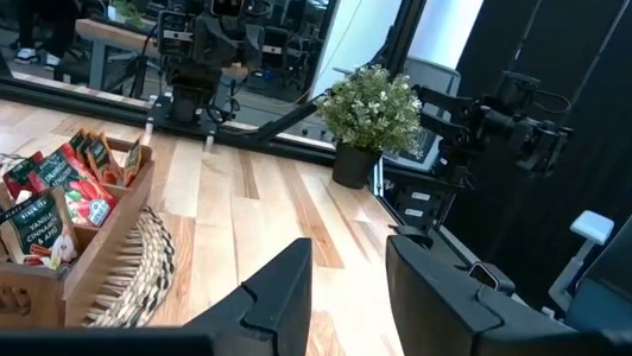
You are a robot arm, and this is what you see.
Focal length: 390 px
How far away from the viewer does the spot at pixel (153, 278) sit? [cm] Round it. 34 cm
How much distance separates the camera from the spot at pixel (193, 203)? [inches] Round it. 19 in
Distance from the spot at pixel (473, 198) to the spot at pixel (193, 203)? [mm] 2687 mm
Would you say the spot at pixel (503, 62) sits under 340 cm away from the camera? yes
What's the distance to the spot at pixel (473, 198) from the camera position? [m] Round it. 2.83 m
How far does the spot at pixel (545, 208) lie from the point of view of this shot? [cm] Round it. 229 cm
